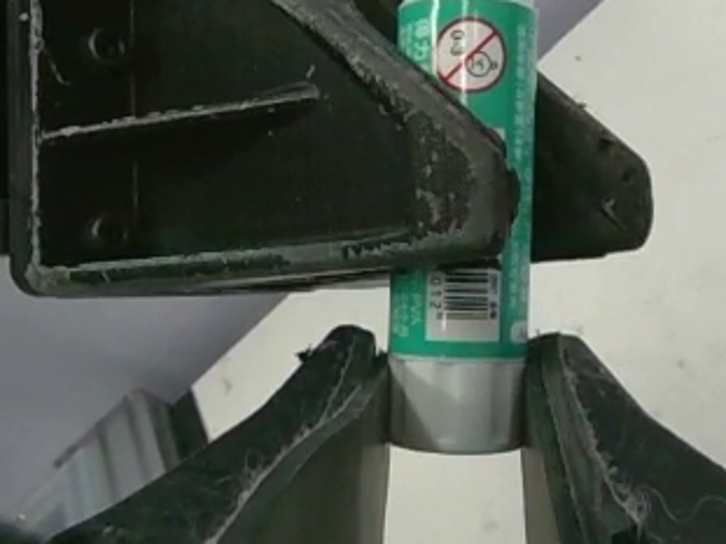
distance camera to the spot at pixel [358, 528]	11.3 cm
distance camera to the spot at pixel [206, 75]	15.4 cm
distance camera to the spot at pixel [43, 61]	16.2 cm
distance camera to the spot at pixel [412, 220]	12.5 cm
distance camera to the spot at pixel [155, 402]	81.1 cm
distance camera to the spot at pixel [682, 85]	62.9 cm
